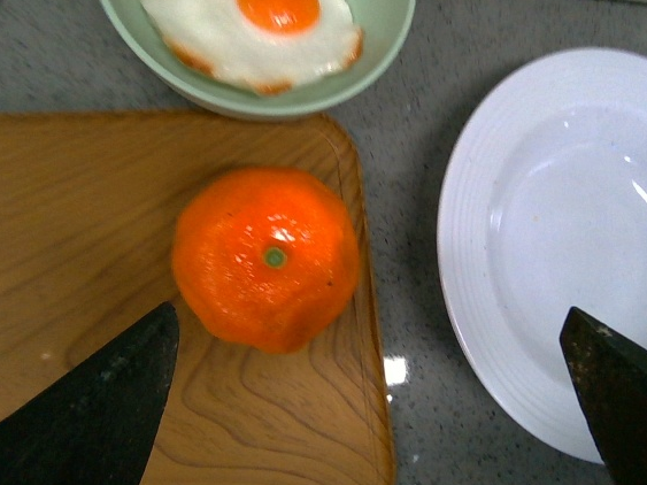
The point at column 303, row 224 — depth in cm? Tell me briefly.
Estimated at 16.5 cm.

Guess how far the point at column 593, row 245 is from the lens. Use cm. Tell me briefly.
Somewhere near 26.2 cm.

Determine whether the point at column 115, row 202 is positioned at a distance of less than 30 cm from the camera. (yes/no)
yes

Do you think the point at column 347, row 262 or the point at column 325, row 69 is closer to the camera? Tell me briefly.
The point at column 347, row 262, it seems.

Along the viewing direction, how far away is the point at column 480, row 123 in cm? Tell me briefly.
Roughly 22.7 cm from the viewpoint.

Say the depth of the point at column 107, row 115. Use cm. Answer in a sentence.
It's 21.1 cm away.

